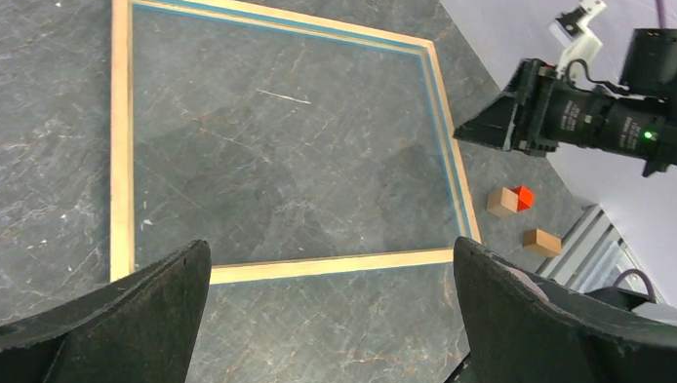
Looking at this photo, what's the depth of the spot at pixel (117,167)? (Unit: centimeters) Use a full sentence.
The range from the camera to the spot at pixel (117,167) is 38.9 cm.

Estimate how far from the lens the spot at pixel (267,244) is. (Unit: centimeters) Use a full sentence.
The camera sees the spot at pixel (267,244) at a depth of 44.9 cm.

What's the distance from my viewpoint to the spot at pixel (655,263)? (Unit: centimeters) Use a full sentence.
The scene depth at the spot at pixel (655,263) is 70.7 cm.

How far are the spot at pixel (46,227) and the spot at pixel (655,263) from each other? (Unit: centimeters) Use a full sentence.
Going straight from the spot at pixel (46,227) to the spot at pixel (655,263) covers 86.6 cm.

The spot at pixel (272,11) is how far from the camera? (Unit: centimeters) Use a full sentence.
Along the camera's viewing axis, the spot at pixel (272,11) is 53.8 cm out.

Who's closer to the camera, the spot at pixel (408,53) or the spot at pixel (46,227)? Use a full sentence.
Of the spot at pixel (408,53) and the spot at pixel (46,227), nearest the camera position is the spot at pixel (46,227).

